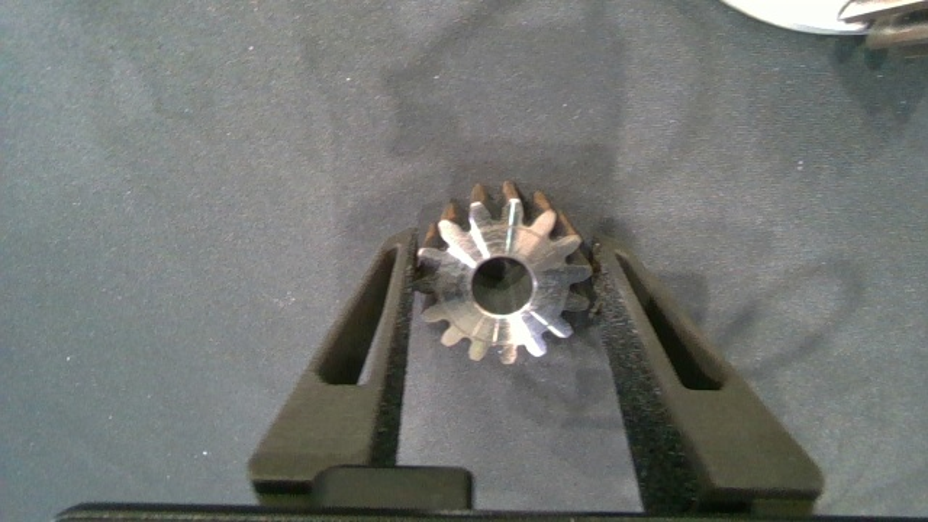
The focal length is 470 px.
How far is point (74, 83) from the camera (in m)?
0.125
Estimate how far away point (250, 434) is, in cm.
16.2
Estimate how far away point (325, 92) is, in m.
0.124
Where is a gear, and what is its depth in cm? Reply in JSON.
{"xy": [503, 274], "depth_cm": 12.2}
